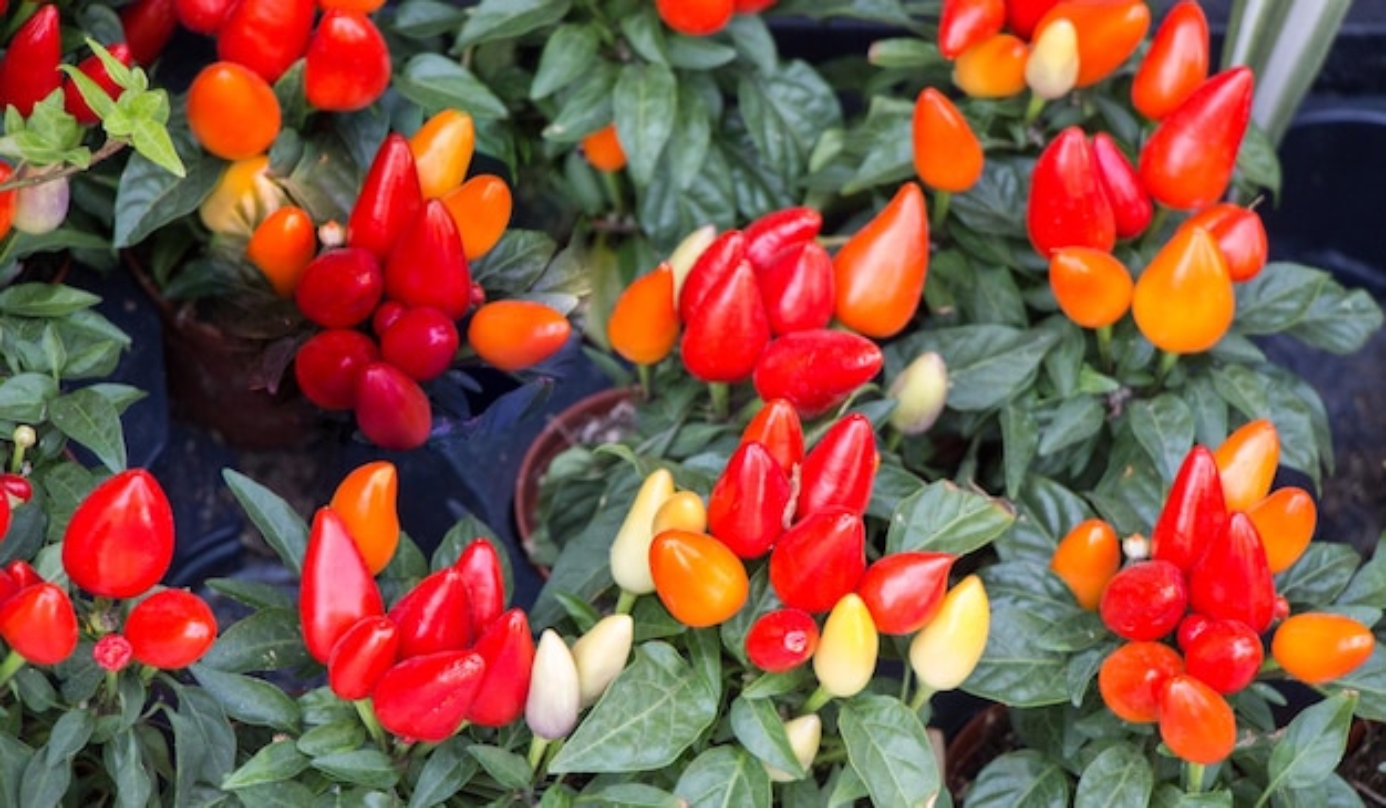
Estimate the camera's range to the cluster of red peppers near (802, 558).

0.572 m

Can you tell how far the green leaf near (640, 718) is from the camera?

0.578 m

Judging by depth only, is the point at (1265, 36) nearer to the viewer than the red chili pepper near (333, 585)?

nope

